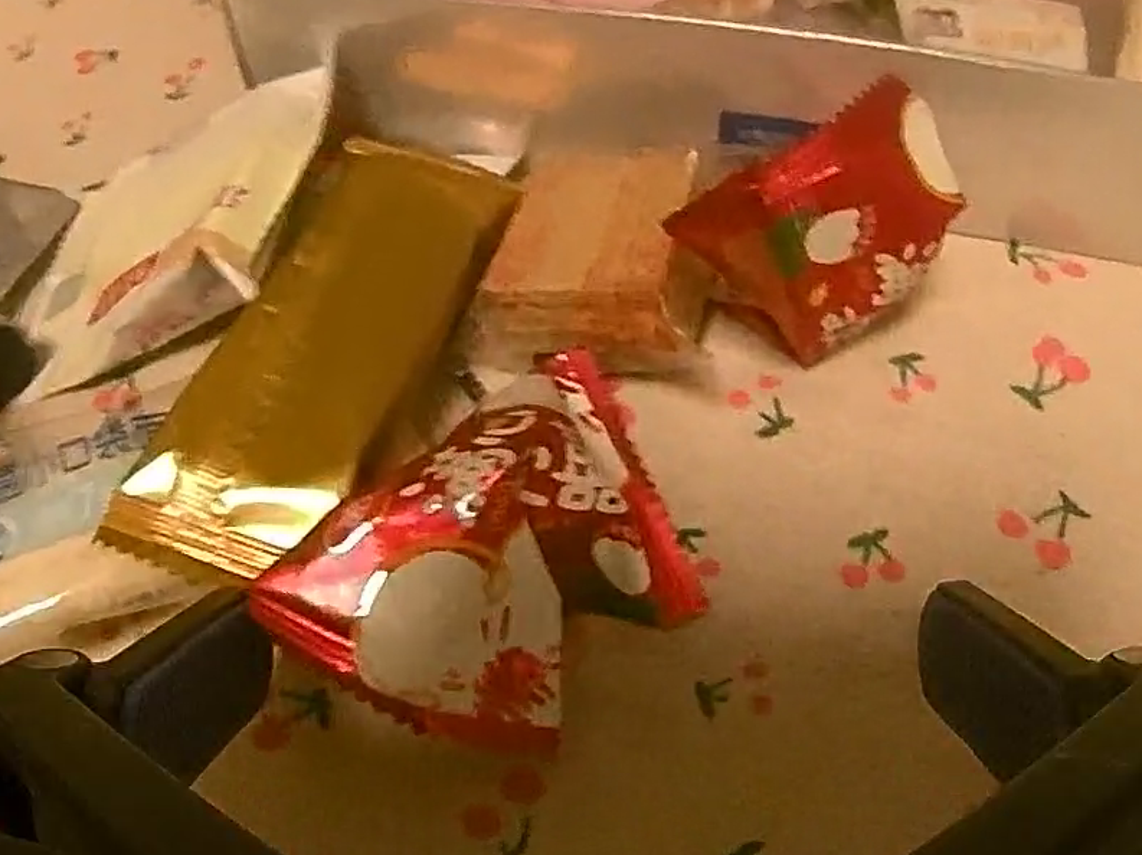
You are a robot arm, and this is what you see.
If the red wrapper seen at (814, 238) and the white packet seen at (166, 251) were accidentally swapped, on which side of the red wrapper would the white packet seen at (166, 251) then be, right or left?
A) left B) right
B)
From the camera's view, would pushing the red wrapper on its right side make it slide toward the white packet seen at (166, 251)?
A) yes B) no
A)
